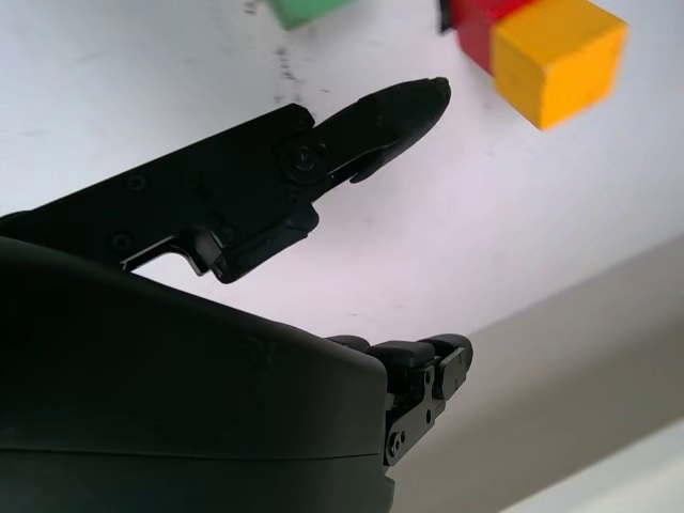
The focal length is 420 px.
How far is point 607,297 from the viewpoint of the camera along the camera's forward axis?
77.6cm

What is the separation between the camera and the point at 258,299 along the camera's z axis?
0.439m

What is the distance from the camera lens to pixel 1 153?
23.9 centimetres

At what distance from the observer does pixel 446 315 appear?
0.650 m

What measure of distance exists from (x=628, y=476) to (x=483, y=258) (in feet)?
1.295

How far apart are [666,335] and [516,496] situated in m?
0.416

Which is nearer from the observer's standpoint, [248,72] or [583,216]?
[248,72]

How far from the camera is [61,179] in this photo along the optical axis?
264mm

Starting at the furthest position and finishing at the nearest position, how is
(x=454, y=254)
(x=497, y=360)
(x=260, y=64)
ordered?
(x=497, y=360)
(x=454, y=254)
(x=260, y=64)

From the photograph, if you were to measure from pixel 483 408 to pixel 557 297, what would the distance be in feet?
0.792

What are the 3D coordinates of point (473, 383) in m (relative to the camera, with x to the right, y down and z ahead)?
(0.224, 0.229, 0.764)

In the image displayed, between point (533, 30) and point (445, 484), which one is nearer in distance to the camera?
point (533, 30)

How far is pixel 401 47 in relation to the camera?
0.928 ft

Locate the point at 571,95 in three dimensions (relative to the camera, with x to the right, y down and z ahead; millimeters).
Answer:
(125, -92, 236)

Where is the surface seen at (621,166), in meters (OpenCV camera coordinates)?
(0.328, -0.111, 0.505)

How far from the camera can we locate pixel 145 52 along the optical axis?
22.8cm

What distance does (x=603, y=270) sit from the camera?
0.753 metres

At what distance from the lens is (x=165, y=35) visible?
0.225 m

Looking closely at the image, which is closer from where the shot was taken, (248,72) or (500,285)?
(248,72)

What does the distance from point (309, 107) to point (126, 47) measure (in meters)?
0.115

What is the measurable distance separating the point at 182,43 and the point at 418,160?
0.211 m

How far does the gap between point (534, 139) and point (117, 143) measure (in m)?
0.361

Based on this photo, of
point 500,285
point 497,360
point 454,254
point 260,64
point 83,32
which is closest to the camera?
point 83,32
